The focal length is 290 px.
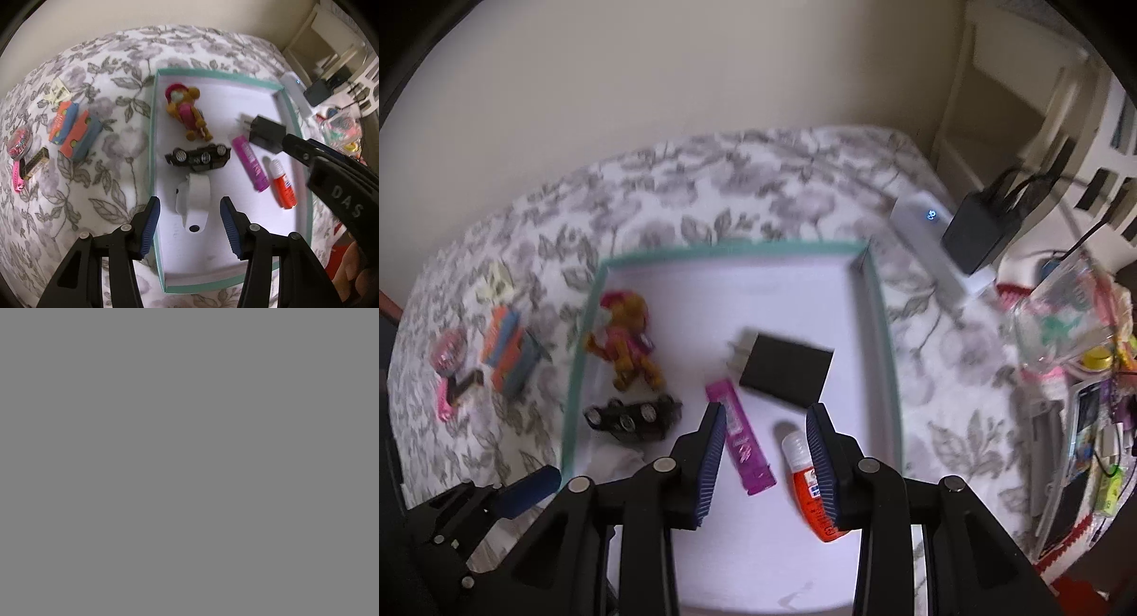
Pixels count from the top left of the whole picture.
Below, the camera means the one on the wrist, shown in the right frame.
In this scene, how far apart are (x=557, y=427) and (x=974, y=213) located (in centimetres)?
37.3

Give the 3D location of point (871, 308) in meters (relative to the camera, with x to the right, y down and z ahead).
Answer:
(0.083, -0.020, 0.215)

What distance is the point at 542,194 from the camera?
1.125ft

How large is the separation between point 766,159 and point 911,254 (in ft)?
0.667

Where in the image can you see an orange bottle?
(813, 488)

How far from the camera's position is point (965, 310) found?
0.712 ft

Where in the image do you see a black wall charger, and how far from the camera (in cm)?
(786, 374), 17.6 cm

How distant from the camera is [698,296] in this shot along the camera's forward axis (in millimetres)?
234

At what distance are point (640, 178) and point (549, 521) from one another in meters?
0.377

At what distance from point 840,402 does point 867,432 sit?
29 mm

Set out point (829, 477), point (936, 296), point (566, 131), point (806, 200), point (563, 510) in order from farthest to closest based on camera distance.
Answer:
point (566, 131) → point (806, 200) → point (936, 296) → point (829, 477) → point (563, 510)

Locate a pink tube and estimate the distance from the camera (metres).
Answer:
(742,437), 0.178 metres

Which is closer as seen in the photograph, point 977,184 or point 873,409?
point 873,409

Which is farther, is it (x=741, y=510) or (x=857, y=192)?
(x=857, y=192)

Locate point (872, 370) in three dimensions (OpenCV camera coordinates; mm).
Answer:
(78, 26, 200)

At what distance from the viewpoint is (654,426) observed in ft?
0.545

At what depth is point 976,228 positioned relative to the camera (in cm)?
16.2

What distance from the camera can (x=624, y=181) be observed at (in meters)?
0.315

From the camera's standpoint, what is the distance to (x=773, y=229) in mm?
261

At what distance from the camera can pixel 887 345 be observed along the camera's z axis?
18.4 cm
